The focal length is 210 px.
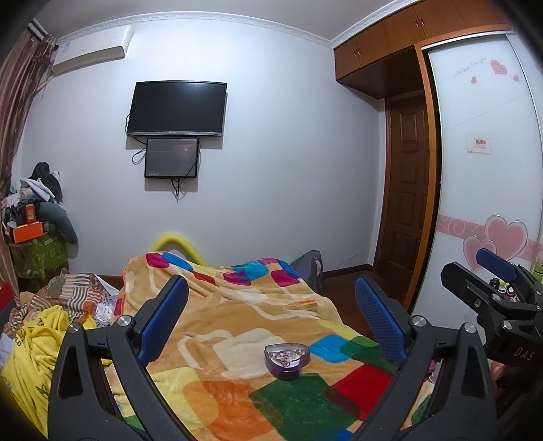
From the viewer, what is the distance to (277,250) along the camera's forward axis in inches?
71.05

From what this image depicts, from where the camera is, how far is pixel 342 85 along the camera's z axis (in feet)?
5.71

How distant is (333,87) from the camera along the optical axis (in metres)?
1.71

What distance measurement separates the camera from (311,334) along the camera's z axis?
0.48 meters

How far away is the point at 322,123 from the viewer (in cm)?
173.4

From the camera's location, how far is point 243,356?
39.8 centimetres

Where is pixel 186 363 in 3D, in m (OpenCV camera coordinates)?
(-0.180, 0.304, 0.334)

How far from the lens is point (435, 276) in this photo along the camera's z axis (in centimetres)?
94.8

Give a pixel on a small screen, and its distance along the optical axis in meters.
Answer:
(171,157), 1.294 meters

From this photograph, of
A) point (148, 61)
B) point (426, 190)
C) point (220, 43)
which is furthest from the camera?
point (426, 190)

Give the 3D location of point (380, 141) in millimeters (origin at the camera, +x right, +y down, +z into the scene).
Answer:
(1231, -877, 2021)

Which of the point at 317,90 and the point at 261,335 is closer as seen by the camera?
the point at 261,335

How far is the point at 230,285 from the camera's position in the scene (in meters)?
0.86

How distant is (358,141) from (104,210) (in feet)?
7.88

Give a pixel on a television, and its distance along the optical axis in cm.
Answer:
[176, 108], 123.1 cm

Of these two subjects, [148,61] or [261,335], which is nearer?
[261,335]

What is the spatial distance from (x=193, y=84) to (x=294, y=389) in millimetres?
1729

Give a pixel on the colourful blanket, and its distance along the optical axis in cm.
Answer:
(237, 322), 49.7 cm

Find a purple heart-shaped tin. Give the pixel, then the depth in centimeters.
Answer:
(287, 359), 37.3 centimeters

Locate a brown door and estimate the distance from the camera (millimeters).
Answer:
(403, 203), 1800 millimeters

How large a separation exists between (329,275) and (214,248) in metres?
1.22

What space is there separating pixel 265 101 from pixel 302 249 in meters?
1.34
